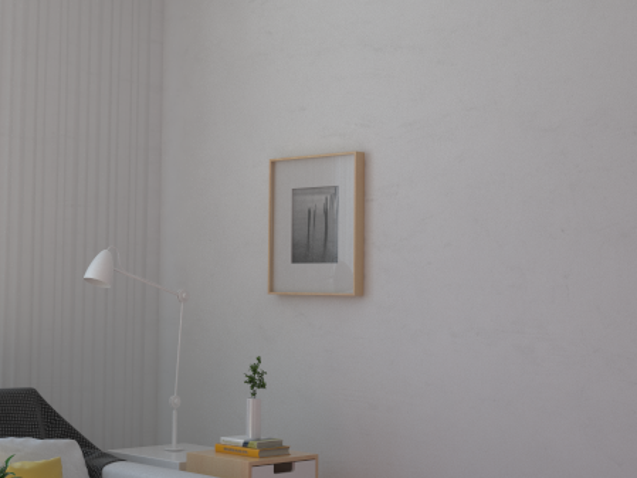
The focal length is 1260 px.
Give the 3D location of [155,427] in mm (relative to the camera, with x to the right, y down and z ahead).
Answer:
(-692, 803, 5317)

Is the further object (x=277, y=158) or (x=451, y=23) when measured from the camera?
(x=277, y=158)

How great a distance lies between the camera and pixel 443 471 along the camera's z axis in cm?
437

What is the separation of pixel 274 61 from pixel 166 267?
1.01 meters

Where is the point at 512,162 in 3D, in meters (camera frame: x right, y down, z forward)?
(0.63, -0.25, 4.24)

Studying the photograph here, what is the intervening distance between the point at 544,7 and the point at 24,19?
6.33ft

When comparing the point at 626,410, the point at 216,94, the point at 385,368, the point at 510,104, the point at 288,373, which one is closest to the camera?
the point at 626,410

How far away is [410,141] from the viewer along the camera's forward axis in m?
4.51

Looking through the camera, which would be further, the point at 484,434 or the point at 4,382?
the point at 4,382

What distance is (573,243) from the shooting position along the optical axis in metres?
4.08

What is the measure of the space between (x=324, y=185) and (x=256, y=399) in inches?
34.0

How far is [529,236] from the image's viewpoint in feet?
13.7

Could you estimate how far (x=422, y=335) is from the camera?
445 centimetres

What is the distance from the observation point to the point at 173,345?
5278mm

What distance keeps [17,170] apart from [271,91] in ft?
3.43

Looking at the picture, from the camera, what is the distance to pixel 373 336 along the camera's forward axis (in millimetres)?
4584

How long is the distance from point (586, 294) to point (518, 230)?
317mm

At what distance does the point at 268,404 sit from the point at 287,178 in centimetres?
88

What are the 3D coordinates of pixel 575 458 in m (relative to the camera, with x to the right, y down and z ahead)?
(0.79, 0.68, 4.05)

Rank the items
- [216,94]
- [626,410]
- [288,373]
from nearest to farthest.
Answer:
[626,410] → [288,373] → [216,94]

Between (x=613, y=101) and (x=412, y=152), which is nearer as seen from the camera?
(x=613, y=101)

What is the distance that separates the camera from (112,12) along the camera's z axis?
5.07 m

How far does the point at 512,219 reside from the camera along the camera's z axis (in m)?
4.23
